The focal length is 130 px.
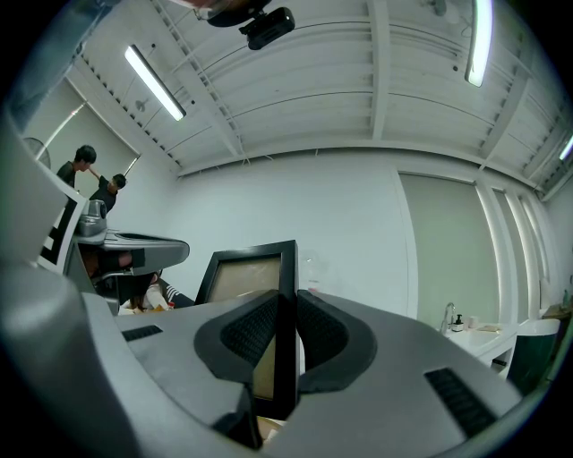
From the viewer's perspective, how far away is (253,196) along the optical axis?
1.64 metres

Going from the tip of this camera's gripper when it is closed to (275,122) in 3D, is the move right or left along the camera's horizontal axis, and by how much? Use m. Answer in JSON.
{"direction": "left", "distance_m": 0.160}

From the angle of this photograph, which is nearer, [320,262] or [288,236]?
[320,262]

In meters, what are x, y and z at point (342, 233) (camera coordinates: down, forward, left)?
(0.067, 1.139, -0.475)

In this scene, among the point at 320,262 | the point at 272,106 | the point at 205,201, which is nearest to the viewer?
the point at 320,262

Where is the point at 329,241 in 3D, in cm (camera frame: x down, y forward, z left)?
(13.0, 114.8, -35.5)

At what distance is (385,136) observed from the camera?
1221mm

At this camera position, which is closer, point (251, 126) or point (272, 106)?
point (272, 106)

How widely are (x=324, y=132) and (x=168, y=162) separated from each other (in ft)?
10.68

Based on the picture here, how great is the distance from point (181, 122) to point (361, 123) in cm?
263.2

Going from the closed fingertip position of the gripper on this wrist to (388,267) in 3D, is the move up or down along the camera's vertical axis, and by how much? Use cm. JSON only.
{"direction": "down", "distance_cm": 27.3}

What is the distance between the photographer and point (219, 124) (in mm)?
1440

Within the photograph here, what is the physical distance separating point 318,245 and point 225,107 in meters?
2.04

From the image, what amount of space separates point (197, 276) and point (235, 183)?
4.473ft

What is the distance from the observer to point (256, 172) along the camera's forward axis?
184.4 cm

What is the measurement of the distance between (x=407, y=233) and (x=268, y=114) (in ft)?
6.56

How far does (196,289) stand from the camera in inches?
51.87

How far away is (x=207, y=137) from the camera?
1.78 metres

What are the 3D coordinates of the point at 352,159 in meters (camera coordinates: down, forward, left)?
(-0.806, 1.450, -0.772)

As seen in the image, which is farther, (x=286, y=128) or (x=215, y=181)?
(x=215, y=181)

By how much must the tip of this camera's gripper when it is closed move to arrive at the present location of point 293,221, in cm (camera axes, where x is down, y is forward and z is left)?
(-10.1, 122.6, -5.5)

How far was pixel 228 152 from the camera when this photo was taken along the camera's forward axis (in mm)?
2001

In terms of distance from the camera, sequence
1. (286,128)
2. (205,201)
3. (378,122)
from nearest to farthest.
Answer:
(378,122)
(286,128)
(205,201)

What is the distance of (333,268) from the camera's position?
103.9cm

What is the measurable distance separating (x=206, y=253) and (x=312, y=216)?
1.33m

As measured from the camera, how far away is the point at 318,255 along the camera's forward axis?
820 millimetres

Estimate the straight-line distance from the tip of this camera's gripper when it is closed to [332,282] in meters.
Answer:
1.04
